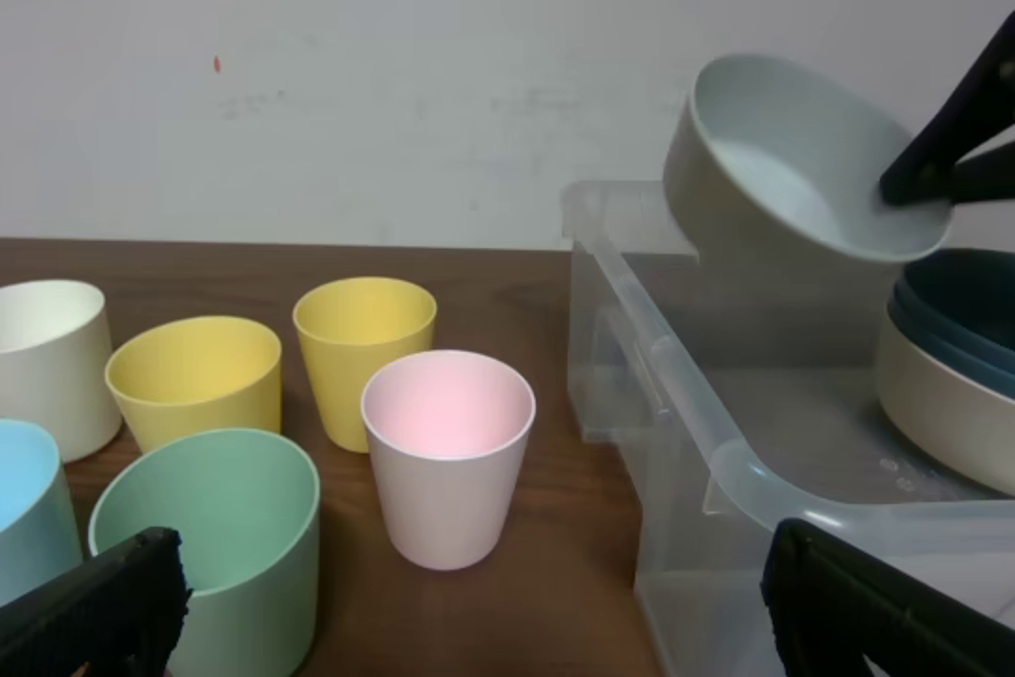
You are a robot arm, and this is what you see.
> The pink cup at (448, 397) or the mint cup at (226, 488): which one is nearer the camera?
The mint cup
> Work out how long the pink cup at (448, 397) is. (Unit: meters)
0.098 meters
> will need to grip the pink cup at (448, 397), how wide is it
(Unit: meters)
0.065 meters
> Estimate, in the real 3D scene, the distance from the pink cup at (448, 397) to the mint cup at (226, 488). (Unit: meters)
0.109 meters
